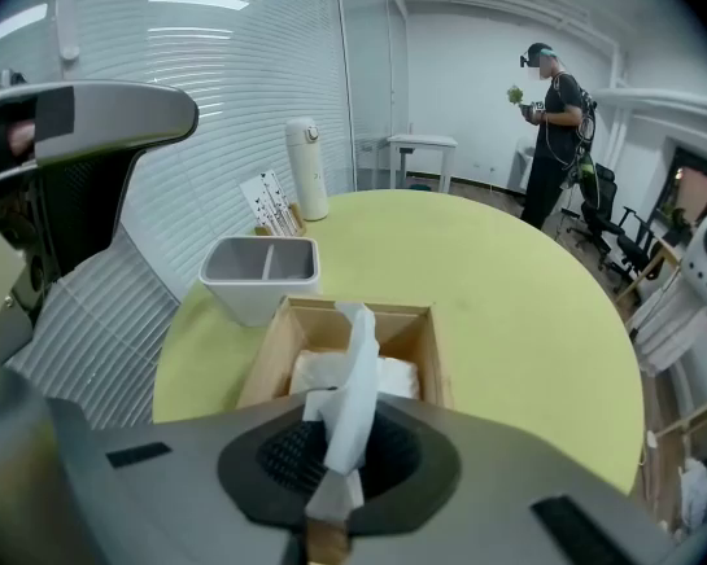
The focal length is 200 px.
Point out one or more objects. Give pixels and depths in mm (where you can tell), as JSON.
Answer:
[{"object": "white bottle", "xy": [306, 169], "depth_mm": 339}, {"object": "box", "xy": [263, 359], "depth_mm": 112}, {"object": "round yellow-green bench", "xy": [513, 312], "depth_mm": 216}, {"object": "white tissue", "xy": [358, 364]}, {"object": "grey tray", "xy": [261, 277]}]

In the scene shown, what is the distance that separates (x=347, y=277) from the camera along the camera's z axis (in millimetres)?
280

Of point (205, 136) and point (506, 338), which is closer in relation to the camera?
point (506, 338)

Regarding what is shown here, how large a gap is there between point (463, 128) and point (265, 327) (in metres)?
3.46

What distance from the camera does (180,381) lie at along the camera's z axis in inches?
6.46

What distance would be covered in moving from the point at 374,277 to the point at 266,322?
0.512 ft

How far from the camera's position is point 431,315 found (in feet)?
0.41

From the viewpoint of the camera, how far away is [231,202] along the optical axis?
0.47 meters

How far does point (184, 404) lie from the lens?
0.476ft

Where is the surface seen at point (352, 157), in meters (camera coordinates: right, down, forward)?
(-0.002, -0.727, 1.031)

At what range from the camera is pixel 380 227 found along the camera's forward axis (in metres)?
0.38

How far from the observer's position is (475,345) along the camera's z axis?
7.49 inches

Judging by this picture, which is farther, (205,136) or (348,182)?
(348,182)

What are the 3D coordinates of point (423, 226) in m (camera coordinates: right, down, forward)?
(0.143, -0.116, 0.382)

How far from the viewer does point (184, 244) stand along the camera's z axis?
1.213ft

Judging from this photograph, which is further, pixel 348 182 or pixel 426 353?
pixel 348 182

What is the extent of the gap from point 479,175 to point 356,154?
2.66 meters

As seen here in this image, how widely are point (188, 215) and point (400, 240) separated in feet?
1.56
